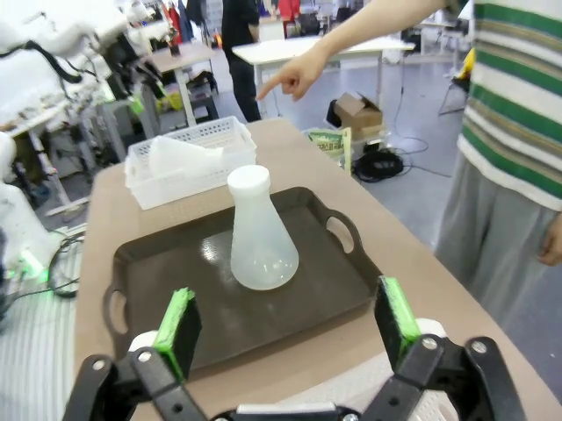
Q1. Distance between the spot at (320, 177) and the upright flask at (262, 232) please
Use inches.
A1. 12.1 in

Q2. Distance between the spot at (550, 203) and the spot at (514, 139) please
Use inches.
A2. 5.3 in

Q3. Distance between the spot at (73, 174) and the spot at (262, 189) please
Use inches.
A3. 126.9 in

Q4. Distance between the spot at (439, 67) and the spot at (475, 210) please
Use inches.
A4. 213.7 in

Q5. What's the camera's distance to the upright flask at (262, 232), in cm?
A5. 40.5 cm

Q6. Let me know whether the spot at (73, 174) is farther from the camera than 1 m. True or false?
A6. True

